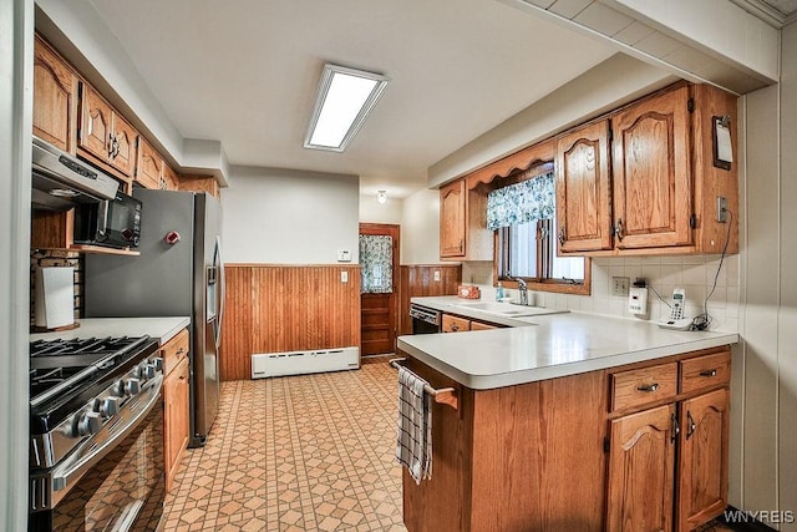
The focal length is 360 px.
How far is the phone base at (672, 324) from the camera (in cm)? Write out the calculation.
Edges: (657, 325), (693, 320)
True span parallel to the image plane ≈ 18.7 cm
Apparent span = √((693 - 657)² + (325 - 320)²) = 36 px
Distance from the camera = focal length × true span / apparent span = 360 × 18.7 / 36 = 187.0 cm
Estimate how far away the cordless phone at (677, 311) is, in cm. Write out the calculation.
Edges: (676, 288), (676, 329)
True span parallel to the image plane ≈ 21.9 cm
Apparent span = 329 - 288 = 41 px
Distance from the camera = focal length × true span / apparent span = 360 × 21.9 / 41 = 192.3 cm
